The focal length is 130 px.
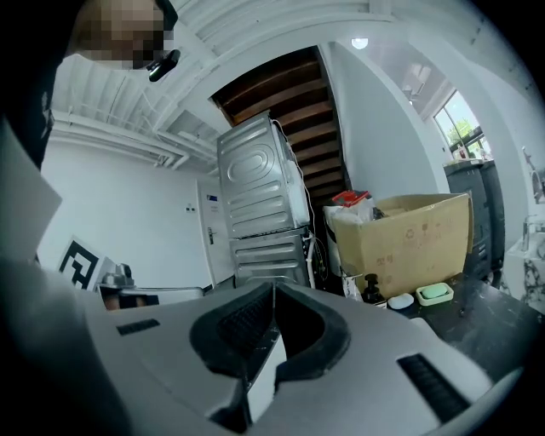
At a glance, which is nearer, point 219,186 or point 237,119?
point 237,119

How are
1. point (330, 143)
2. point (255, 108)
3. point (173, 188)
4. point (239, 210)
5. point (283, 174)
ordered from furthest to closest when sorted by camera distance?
1. point (173, 188)
2. point (330, 143)
3. point (255, 108)
4. point (239, 210)
5. point (283, 174)

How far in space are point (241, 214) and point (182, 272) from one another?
1.70m

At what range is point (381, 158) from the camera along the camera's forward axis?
2.776ft

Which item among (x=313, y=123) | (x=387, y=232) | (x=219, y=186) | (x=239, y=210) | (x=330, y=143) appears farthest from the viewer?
(x=219, y=186)

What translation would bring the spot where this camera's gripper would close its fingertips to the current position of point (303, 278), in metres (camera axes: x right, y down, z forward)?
(0.170, 0.284, 0.563)

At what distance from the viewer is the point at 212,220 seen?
7.926 ft

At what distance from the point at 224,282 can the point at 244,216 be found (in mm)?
2123

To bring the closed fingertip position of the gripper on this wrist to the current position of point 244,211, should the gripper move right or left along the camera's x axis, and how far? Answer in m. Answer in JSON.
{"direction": "left", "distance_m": 0.177}

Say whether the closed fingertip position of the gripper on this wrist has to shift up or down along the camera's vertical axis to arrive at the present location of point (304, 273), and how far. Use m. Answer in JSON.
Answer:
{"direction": "down", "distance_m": 0.258}

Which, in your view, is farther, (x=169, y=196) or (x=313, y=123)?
(x=169, y=196)

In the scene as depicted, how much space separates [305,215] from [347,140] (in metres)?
1.63

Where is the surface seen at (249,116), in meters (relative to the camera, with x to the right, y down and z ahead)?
(-0.296, -1.194, 1.272)

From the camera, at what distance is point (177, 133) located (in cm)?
129.6

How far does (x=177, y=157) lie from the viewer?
1.66 meters

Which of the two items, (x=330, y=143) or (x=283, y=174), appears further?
(x=330, y=143)

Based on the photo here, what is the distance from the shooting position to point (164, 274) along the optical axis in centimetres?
139.4

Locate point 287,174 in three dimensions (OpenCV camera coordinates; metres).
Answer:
(0.080, -0.264, 0.755)

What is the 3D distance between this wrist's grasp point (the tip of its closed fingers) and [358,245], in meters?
0.37

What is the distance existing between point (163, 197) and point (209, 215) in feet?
3.03

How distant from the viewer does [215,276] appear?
7.133 feet

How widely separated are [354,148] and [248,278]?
1.87m

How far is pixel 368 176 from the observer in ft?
4.14

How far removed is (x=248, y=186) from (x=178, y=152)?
166.3 cm

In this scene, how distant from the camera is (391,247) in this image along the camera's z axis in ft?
1.00

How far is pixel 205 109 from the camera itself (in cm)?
110.8

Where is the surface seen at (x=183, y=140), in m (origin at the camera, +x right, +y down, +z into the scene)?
(-1.250, -1.058, 1.404)
